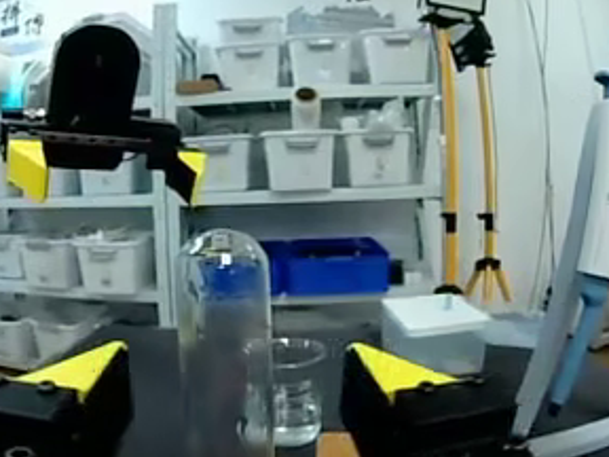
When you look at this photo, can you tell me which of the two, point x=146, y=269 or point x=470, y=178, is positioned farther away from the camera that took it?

point x=470, y=178

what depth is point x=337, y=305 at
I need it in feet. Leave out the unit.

6.9

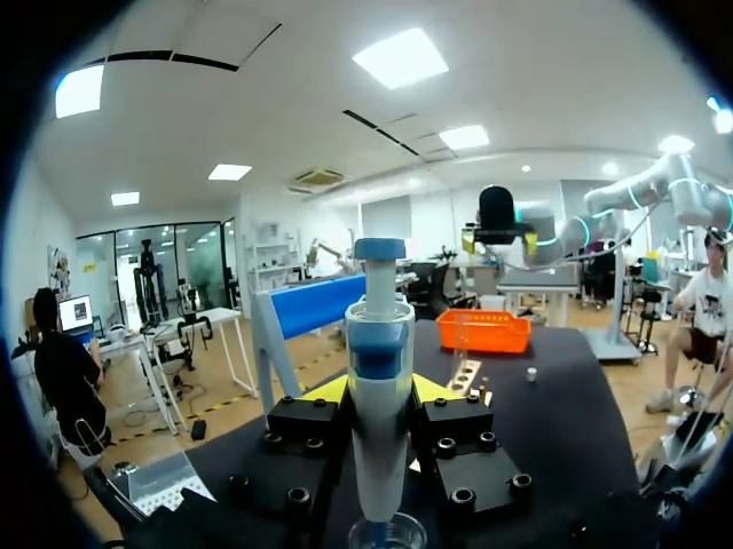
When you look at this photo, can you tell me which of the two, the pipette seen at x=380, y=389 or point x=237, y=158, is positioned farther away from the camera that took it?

point x=237, y=158

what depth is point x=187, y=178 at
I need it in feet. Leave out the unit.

8.9

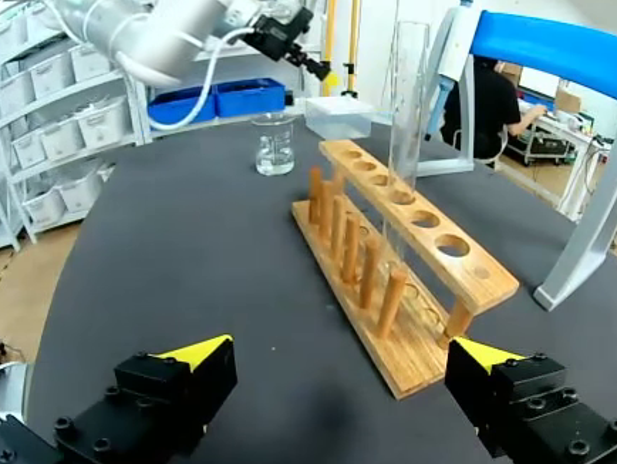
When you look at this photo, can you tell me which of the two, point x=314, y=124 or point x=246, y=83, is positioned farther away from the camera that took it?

point x=246, y=83

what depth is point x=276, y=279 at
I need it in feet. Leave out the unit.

0.9

